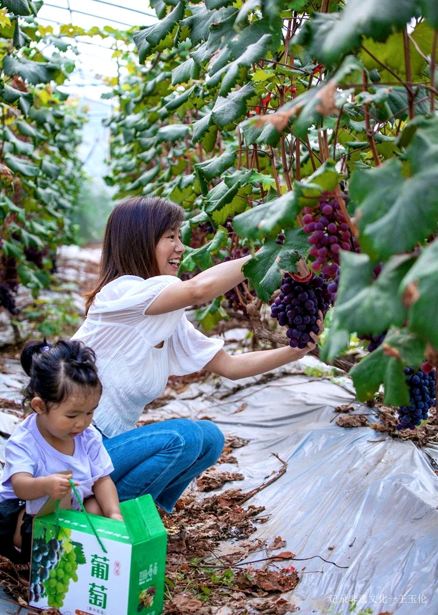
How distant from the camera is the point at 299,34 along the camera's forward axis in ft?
4.88

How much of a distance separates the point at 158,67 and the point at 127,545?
474 centimetres

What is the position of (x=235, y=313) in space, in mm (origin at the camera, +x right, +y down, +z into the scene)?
(121, 46, 5043)

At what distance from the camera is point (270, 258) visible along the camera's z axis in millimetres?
2086

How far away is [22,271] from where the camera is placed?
19.7 ft

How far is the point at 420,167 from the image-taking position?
4.09 feet

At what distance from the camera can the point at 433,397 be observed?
2.37m

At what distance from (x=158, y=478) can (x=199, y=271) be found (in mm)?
2445

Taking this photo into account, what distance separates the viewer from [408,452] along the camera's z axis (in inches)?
112

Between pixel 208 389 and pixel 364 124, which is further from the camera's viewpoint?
pixel 208 389

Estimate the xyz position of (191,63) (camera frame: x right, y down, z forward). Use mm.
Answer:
(-107, -960, 2727)

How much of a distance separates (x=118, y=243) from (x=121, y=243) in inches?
0.5

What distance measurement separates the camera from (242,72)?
6.42ft

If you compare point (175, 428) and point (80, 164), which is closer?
point (175, 428)

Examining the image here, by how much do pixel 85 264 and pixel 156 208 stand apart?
1238 cm

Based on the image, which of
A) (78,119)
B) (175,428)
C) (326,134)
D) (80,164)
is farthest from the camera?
(80,164)

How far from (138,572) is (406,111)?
54.4 inches

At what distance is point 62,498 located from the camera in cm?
203

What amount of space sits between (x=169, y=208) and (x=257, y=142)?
0.65 m

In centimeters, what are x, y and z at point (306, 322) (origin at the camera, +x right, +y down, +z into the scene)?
(28, 5, 222)

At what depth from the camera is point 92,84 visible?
10484 millimetres

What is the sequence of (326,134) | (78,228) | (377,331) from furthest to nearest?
1. (78,228)
2. (326,134)
3. (377,331)
